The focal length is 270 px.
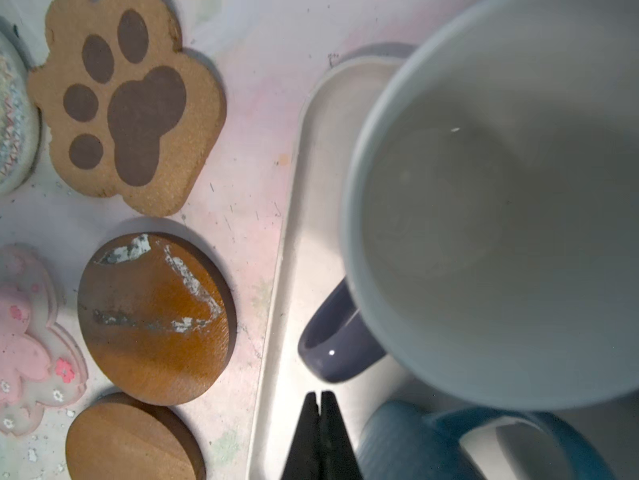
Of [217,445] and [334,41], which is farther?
[217,445]

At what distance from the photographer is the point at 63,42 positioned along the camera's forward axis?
0.543ft

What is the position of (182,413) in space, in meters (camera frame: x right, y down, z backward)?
(-0.101, 0.119, -0.193)

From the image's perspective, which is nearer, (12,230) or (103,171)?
(103,171)

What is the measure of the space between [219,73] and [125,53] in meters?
0.057

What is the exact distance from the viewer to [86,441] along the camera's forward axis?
0.647 feet

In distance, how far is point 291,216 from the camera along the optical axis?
159 millimetres

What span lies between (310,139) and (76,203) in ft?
0.550

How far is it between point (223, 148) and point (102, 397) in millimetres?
202

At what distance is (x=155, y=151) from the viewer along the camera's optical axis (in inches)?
6.49

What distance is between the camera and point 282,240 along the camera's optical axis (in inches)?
6.33

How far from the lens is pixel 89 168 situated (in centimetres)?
17.3

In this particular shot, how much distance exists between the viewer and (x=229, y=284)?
0.565ft

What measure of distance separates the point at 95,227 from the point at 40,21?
12.1cm

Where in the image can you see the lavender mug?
(509,209)

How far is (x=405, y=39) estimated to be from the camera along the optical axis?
0.463 ft

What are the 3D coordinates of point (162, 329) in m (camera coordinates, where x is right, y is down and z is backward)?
(-0.103, 0.055, -0.174)

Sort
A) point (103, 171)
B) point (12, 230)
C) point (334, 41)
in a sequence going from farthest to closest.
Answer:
point (12, 230), point (103, 171), point (334, 41)
